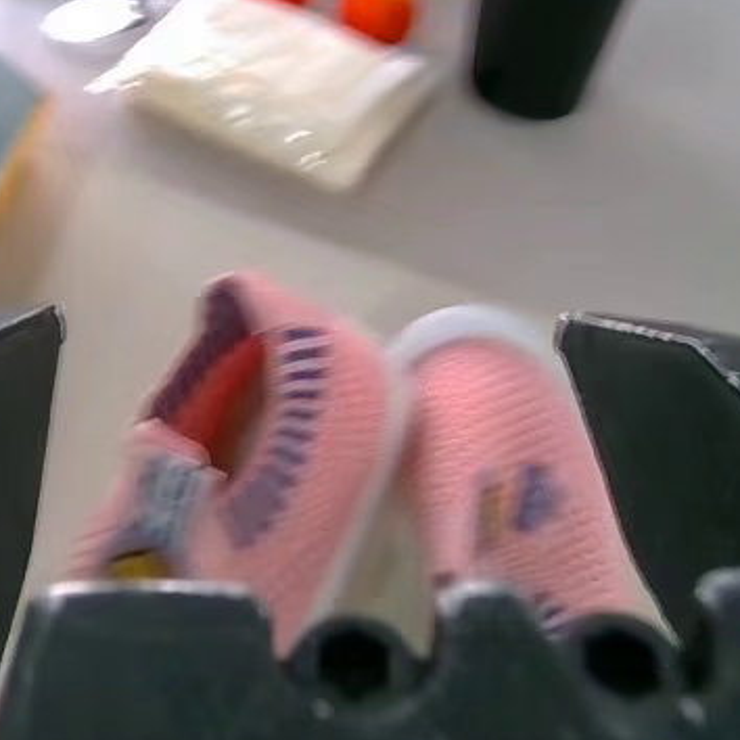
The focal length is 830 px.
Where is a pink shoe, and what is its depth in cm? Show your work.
Position in the image: (264, 452)
Endpoints: (143, 416), (366, 526)
Size in pixels = √((366 - 143)² + (526 - 416)²) = 249 px
Physical size ≈ 7.2 cm
Depth = focal length × physical size / size in pixels = 830 × 7.2 / 249 = 24.0 cm
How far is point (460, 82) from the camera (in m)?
0.37
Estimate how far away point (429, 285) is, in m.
0.30
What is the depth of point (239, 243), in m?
0.32
